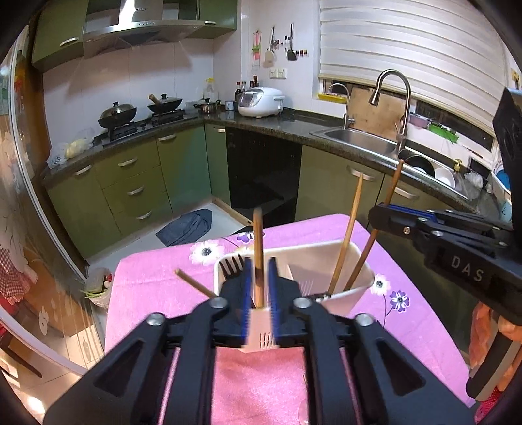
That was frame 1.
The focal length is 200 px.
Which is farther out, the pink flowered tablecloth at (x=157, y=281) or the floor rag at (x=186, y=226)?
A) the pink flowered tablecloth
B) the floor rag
B
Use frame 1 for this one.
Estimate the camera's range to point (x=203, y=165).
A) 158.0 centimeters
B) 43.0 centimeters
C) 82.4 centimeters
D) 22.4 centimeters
A
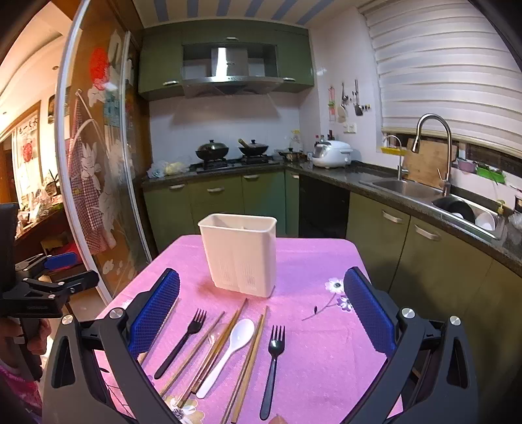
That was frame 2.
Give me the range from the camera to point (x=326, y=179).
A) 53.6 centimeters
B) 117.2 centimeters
B
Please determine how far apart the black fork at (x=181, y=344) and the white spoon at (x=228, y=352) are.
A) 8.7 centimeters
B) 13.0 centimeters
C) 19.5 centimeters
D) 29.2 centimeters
A
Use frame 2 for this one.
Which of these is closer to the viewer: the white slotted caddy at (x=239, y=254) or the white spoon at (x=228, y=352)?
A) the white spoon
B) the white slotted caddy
A
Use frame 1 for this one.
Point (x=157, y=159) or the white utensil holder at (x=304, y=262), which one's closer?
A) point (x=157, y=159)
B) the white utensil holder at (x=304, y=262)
B
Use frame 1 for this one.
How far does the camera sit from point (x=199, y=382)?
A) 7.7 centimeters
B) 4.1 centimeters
B
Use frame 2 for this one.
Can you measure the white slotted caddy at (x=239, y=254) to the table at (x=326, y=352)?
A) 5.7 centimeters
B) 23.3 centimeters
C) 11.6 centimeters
B
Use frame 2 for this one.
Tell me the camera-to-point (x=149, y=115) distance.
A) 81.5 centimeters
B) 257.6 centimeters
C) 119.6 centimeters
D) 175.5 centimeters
D
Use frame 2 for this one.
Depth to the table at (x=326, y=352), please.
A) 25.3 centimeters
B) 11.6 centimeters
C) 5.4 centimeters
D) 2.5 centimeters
A
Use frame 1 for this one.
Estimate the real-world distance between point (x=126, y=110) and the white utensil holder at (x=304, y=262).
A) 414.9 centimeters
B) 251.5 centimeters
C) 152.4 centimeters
C
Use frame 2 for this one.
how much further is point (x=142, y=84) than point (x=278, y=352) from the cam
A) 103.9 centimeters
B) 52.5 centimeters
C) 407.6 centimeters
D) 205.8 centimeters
A
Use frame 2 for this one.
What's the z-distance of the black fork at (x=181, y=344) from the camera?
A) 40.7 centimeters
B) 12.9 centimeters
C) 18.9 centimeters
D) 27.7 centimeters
D
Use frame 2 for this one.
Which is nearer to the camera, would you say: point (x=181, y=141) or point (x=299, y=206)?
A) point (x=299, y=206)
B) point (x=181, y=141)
A
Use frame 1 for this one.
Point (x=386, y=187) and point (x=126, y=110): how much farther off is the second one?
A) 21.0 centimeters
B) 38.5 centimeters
B
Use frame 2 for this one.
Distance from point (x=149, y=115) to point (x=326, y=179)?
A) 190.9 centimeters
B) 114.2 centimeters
A
